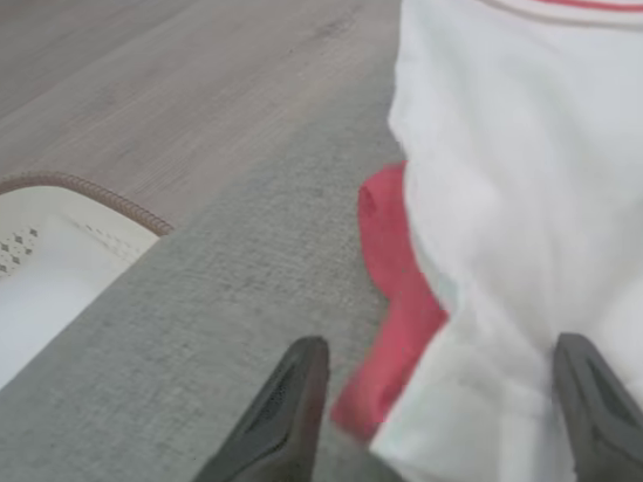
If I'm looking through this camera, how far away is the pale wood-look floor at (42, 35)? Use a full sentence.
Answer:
The pale wood-look floor at (42, 35) sits 42.7 in from the camera.
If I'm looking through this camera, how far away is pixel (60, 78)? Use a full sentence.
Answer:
Pixel (60, 78) sits 38.5 in from the camera.
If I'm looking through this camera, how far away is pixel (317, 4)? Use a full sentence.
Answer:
Pixel (317, 4) sits 41.7 in from the camera.
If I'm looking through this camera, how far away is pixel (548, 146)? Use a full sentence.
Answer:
Pixel (548, 146) sits 4.3 in from the camera.
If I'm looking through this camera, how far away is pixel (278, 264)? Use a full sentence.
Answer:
Pixel (278, 264) sits 6.1 in from the camera.
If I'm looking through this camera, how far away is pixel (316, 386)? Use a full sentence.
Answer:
Pixel (316, 386) sits 3.7 in from the camera.
